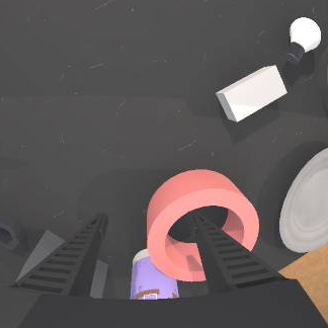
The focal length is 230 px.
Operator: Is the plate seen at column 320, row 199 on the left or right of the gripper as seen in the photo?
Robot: right
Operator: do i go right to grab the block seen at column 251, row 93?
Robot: yes
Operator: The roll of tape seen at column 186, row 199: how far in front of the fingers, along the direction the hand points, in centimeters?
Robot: 4.6 centimeters
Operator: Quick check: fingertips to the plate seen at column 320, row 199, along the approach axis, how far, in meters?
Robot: 0.091 meters
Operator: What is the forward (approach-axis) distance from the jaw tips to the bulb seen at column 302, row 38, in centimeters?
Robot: 6.5 centimeters
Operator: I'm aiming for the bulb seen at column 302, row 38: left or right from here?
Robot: right
